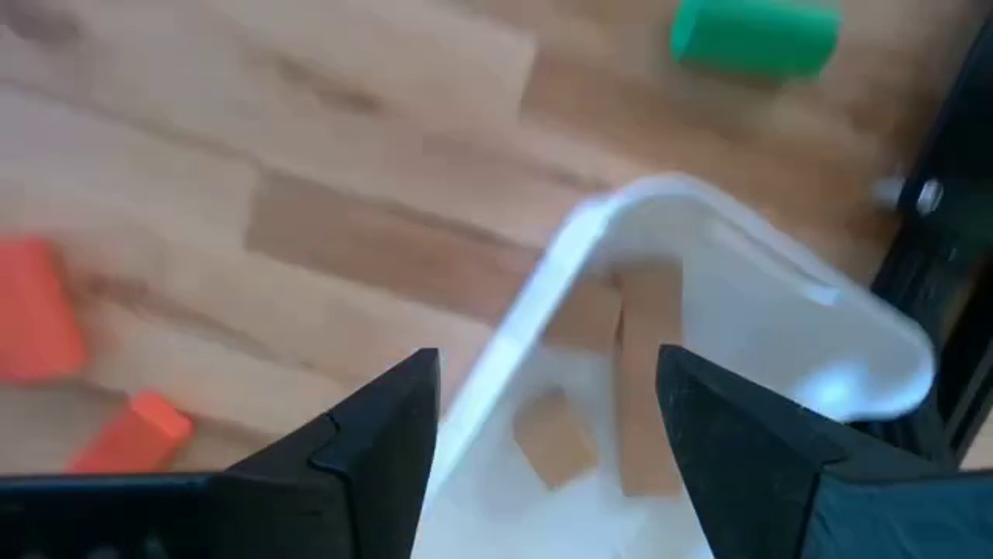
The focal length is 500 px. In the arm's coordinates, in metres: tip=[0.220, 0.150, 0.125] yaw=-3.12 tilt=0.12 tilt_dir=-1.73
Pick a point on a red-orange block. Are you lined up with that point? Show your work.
Red-orange block: at (33, 308)
Going straight down, the gripper lands at: (522, 249)
Error right in the image ≈ -0.211 m
Error up in the image ≈ -0.019 m
Image right, in the arm's axes = (cos(yaw), sin(yaw)) = (cos(-3.12), sin(-3.12)) = (-1.000, -0.022)
Image up, in the arm's axes = (-sin(yaw), cos(yaw)) = (0.022, -1.000)
Move = error right * image right + error up * image up = -0.211 * (-1.000, -0.022) + (-0.019) * (0.022, -1.000) = (0.211, 0.024) m
Target = tip + move = (0.220, 0.150) + (0.211, 0.024) = (0.431, 0.174) m
Distance to move = sqrt(0.211^2 + 0.024^2) = 0.212 m
Lined up (within 0.02 m)? 0.212 >= 0.02, so no
